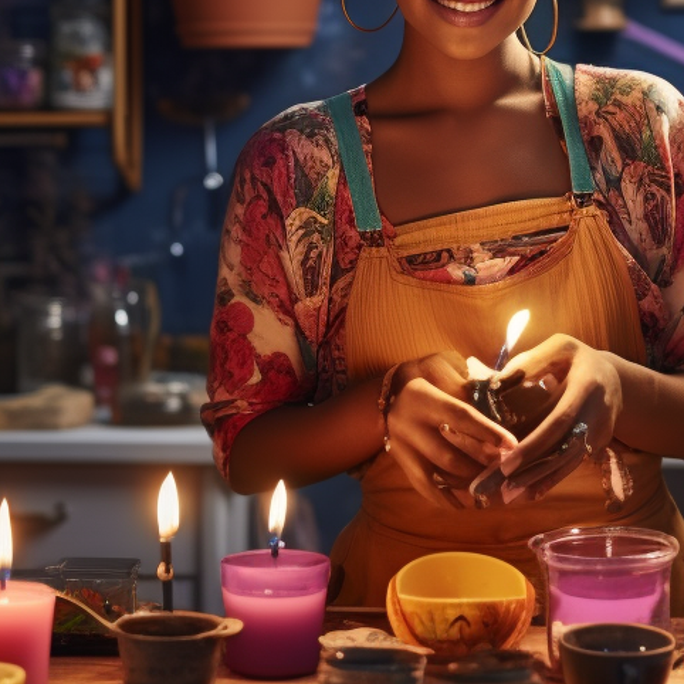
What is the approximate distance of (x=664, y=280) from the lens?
6.99 feet

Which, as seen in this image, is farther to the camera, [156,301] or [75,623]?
[156,301]

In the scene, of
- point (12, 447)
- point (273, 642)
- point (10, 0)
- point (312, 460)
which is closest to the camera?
point (273, 642)

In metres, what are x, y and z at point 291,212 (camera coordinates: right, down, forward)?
(-0.06, -0.16, 2.12)

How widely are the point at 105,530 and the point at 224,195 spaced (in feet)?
3.30

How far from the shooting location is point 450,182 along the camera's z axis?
7.06 feet

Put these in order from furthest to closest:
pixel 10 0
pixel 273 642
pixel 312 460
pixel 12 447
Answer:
pixel 10 0 > pixel 12 447 > pixel 312 460 > pixel 273 642

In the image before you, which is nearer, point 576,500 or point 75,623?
point 75,623

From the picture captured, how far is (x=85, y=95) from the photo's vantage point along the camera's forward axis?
397 centimetres

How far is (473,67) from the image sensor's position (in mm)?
2150

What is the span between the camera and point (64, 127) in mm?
4164

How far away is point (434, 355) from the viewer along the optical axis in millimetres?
1816

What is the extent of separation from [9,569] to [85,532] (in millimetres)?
2013

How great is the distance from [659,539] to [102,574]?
56cm

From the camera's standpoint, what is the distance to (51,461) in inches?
140

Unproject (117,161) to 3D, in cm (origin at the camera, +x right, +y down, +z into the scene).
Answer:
(-54, -43, 404)

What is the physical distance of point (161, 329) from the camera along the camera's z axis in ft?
13.9

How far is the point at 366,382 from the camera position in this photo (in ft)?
6.63

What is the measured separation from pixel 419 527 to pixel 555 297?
13.1 inches

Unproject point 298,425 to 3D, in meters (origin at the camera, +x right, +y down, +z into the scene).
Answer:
(-0.05, 0.10, 2.02)

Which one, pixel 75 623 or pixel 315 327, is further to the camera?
pixel 315 327

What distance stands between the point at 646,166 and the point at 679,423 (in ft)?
1.14

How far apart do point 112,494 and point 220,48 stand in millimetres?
1220
